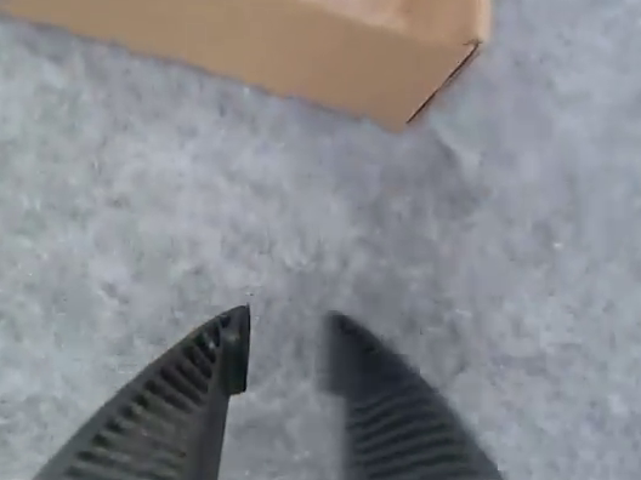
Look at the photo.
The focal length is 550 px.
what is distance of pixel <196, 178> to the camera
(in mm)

about 176 millimeters

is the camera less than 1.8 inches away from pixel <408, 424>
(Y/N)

N

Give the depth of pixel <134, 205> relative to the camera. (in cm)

about 16.8 centimeters

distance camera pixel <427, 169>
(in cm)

about 19.8 centimeters

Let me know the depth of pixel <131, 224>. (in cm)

about 16.7 centimeters

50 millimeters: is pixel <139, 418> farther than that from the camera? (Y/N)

Y

